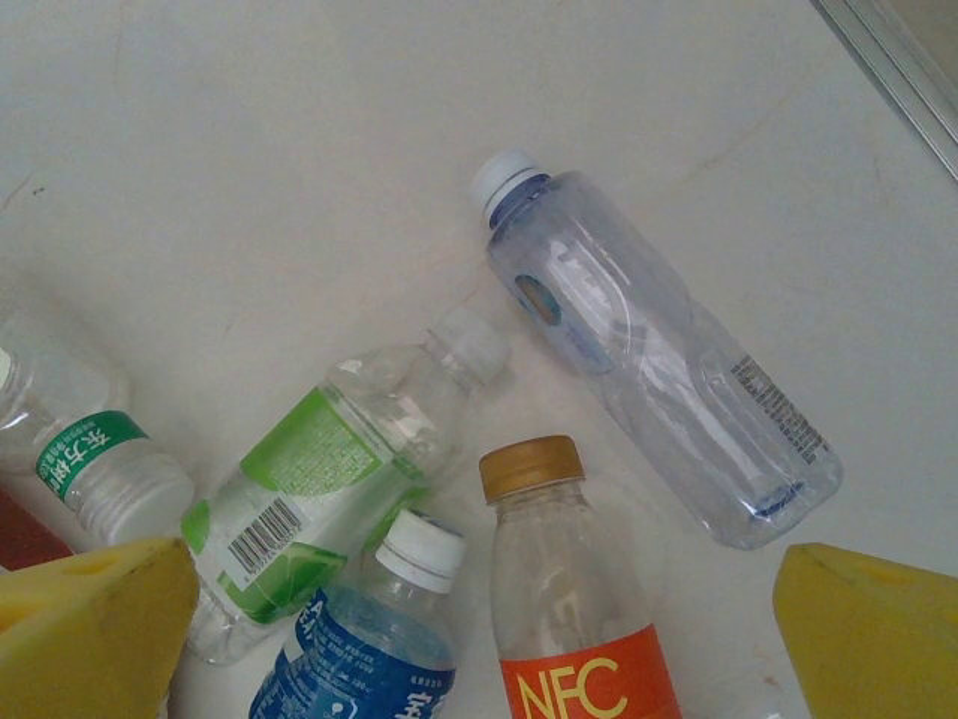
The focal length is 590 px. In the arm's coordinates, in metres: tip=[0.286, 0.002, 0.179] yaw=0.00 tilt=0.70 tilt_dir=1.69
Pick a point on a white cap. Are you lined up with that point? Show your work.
White cap: at (509, 180)
Spot straight below the gripper: (515, 529)
Offset right in the image ≈ -0.001 m
Offset up in the image ≈ 0.139 m
Image right, in the arm's axes = (cos(yaw), sin(yaw)) = (cos(0.00), sin(0.00)) = (1.000, 0.000)
Image up, in the arm's axes = (-sin(yaw), cos(yaw)) = (0.000, 1.000)
Move = offset right × image right + offset up × image up = -0.001 × (1.000, 0.000) + 0.139 × (0.000, 1.000) = (-0.001, 0.139) m
New position = tip + move = (0.286, 0.002) + (-0.001, 0.139) = (0.285, 0.141) m
Distance to move = √((-0.001)² + 0.139²) = 0.139 m
Lined up (within 0.02 m)? 0.139 ≥ 0.02, so no
